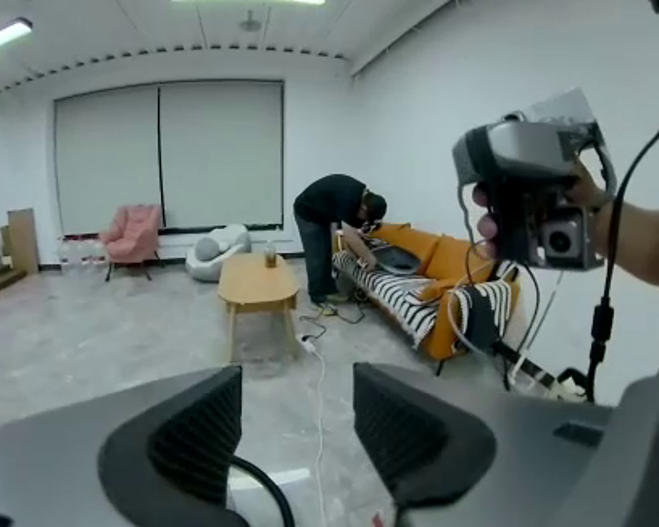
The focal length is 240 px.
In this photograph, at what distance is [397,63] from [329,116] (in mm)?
1188

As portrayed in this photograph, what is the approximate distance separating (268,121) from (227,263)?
2288mm

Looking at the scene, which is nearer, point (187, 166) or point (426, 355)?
point (426, 355)

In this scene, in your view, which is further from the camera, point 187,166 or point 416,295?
point 187,166

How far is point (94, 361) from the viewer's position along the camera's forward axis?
3.617 feet

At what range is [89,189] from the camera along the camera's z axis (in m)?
2.343

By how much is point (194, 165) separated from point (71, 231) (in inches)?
85.92

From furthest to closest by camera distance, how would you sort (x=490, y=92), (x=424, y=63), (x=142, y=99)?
(x=142, y=99) → (x=424, y=63) → (x=490, y=92)

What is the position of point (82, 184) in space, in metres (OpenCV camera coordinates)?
(-3.429, -1.089, 2.283)

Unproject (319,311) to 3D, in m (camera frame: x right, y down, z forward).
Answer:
(-0.077, 0.414, 2.068)

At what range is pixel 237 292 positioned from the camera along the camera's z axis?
1.337 meters

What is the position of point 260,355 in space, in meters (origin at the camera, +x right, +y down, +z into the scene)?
(-0.430, 0.596, 1.473)

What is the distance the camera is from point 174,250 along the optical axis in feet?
9.427

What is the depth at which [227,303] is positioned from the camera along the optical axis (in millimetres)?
1288

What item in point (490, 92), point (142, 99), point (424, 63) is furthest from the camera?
point (142, 99)

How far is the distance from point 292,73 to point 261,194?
1.751 metres

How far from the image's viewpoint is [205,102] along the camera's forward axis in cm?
259.6

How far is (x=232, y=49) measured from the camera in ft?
7.548

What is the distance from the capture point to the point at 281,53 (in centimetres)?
255.9

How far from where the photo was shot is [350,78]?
2.965 m

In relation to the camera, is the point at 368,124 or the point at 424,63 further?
the point at 368,124

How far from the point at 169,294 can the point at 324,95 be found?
3.195m

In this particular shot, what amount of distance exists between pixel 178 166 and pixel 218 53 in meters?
1.624
